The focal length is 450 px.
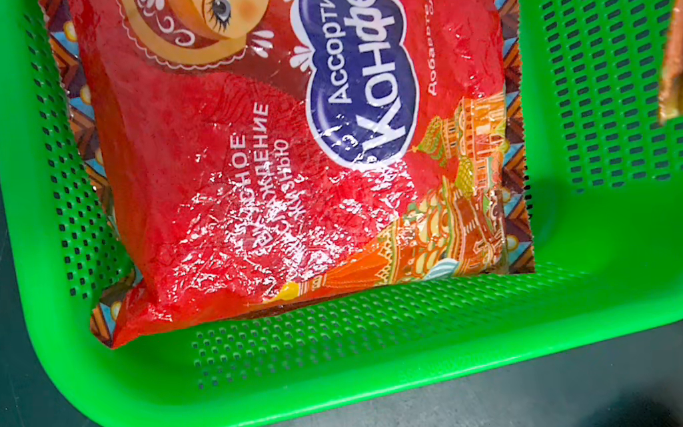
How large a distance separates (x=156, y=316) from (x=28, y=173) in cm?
7.8

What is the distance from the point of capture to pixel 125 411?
16.5 cm

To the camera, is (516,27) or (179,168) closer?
(179,168)

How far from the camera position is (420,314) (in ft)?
0.840

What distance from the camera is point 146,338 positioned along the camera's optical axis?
206 millimetres

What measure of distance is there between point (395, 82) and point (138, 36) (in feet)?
0.391

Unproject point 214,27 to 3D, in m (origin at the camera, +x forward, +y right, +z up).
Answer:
(0.192, -0.056, 0.075)

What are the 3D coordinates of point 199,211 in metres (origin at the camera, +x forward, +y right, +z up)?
(0.187, -0.062, 0.001)

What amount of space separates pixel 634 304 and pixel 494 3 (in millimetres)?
165

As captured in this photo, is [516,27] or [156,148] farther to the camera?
[516,27]

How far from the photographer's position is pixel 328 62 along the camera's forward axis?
0.214 meters

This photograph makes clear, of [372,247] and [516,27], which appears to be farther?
[516,27]

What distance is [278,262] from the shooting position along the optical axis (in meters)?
0.205

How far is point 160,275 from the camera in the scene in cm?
18.2

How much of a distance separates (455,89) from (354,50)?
59 millimetres

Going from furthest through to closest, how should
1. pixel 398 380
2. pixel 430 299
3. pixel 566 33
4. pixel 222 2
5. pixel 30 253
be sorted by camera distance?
pixel 566 33 > pixel 430 299 > pixel 398 380 > pixel 222 2 > pixel 30 253

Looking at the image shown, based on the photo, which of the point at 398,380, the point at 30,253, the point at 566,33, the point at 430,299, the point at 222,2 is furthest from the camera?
the point at 566,33

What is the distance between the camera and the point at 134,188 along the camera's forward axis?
181 mm

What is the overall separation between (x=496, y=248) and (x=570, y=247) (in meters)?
0.086

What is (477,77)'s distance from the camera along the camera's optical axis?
0.258m

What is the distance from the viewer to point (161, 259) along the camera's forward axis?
7.16 inches

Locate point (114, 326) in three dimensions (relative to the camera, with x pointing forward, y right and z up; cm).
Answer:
(17.8, -10.0, -4.6)

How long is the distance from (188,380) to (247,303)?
4.4 cm
